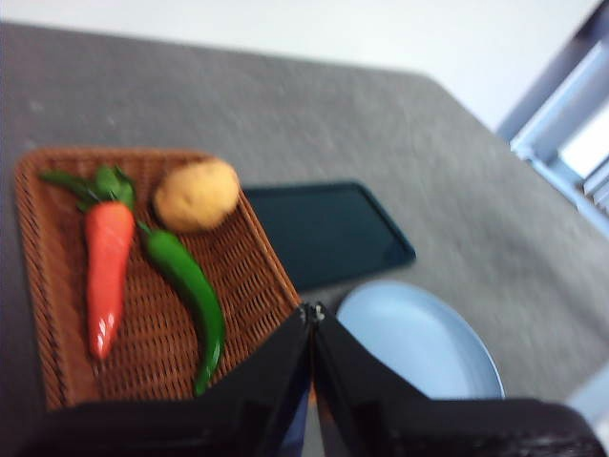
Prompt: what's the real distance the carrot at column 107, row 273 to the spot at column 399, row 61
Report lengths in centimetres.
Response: 93.8 cm

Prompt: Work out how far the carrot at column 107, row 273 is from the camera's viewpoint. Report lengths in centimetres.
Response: 36.3 cm

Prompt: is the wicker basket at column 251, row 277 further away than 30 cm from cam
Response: Yes

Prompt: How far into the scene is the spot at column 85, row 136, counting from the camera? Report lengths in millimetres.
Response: 515 mm

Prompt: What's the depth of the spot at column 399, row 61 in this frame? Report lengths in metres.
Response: 1.081 m

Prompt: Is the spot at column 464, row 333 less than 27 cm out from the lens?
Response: No

